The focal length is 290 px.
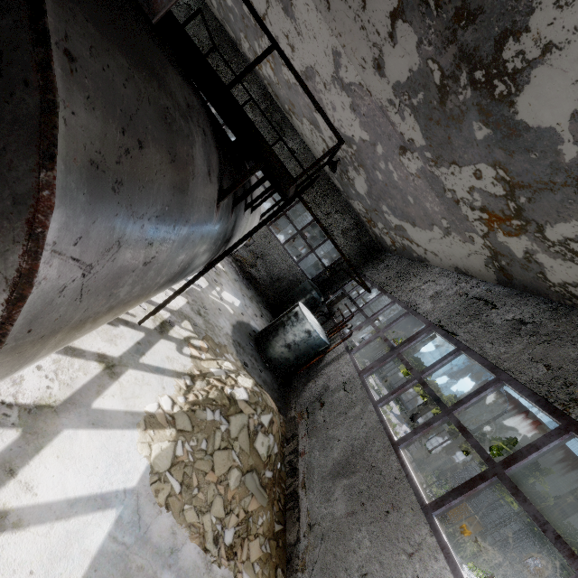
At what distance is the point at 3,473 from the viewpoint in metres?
2.78

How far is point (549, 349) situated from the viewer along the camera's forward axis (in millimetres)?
5062

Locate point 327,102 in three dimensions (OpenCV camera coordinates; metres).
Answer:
(1.21, -5.88, 9.12)

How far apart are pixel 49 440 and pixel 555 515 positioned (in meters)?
47.9

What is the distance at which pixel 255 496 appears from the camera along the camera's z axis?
5.17 m

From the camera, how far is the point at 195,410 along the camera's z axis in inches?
208

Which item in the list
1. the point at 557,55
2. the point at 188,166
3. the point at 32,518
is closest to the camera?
the point at 188,166

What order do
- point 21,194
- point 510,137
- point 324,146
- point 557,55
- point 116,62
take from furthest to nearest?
point 324,146 > point 510,137 > point 557,55 > point 116,62 > point 21,194

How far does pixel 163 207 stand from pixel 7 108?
3.52 feet

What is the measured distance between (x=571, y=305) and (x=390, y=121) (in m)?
5.30

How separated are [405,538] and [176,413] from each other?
158 inches

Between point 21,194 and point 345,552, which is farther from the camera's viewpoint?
point 345,552

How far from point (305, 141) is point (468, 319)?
1193 cm

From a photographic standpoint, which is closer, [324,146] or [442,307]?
[442,307]

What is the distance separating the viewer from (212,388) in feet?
19.4

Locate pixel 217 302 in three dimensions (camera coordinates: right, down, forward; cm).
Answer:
(-252, 49, 1013)

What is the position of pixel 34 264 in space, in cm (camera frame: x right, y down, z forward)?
(-103, -10, 117)

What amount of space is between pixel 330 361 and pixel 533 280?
19.4 ft

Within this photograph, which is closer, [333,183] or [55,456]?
[55,456]

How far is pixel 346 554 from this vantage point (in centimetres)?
451

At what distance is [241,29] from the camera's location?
1174cm

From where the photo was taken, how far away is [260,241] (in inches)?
639

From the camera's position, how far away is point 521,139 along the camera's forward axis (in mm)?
4062
